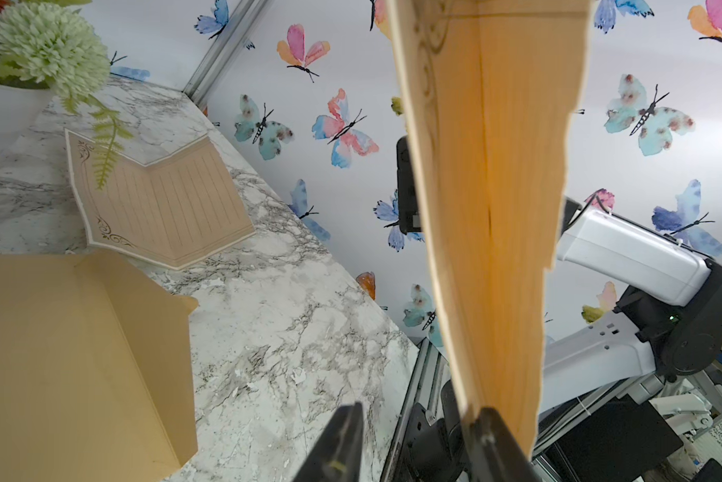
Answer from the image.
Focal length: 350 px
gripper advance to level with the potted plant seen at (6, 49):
21.9 centimetres
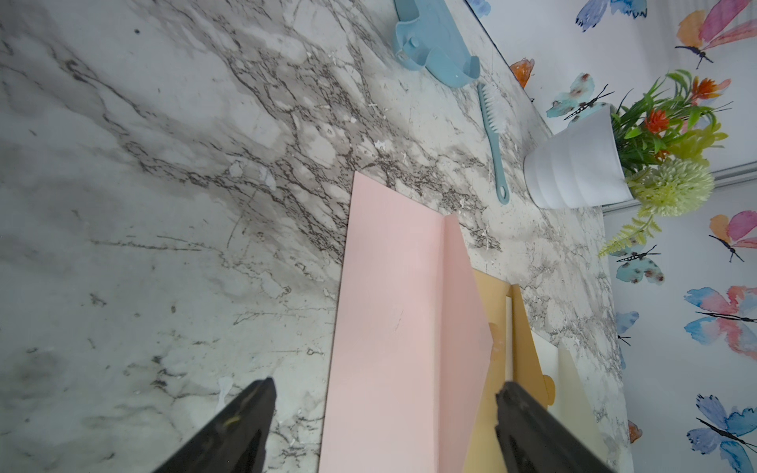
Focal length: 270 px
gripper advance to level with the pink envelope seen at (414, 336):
10.1 centimetres
